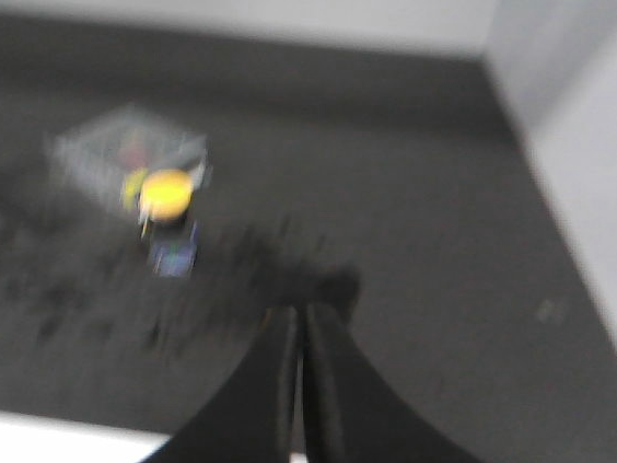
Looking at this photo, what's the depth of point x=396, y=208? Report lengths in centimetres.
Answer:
54.1
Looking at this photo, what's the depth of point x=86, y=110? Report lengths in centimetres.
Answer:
64.1
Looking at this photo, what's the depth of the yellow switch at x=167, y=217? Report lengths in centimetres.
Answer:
41.4
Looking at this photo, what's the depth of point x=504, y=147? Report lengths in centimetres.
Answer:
64.9
